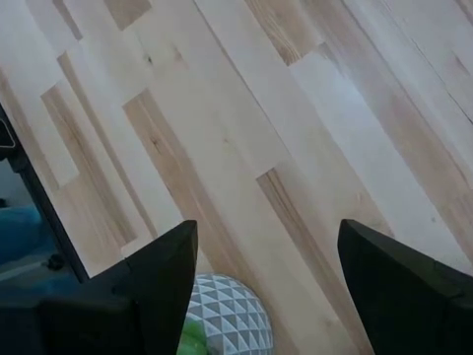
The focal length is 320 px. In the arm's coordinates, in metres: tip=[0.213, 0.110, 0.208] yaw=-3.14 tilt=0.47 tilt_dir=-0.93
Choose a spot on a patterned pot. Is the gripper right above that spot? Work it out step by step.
Patterned pot: at (224, 306)
Going straight down, the gripper lands at: (314, 202)
Error right in the picture ~ -0.068 m
Error up in the picture ~ -0.084 m
Picture right, in the arm's axes = (cos(yaw), sin(yaw)) = (cos(-3.14), sin(-3.14)) = (-1.000, -0.002)
Picture up, in the arm's axes = (-sin(yaw), cos(yaw)) = (0.002, -1.000)
Move = error right * picture right + error up * picture up = -0.068 * (-1.000, -0.002) + (-0.084) * (0.002, -1.000) = (0.068, 0.084) m
Target = tip + move = (0.213, 0.110) + (0.068, 0.084) = (0.281, 0.194) m
Distance to move = sqrt(0.068**2 + 0.084**2) = 0.108 m
Lined up (within 0.02 m)? 0.108 >= 0.02, so no
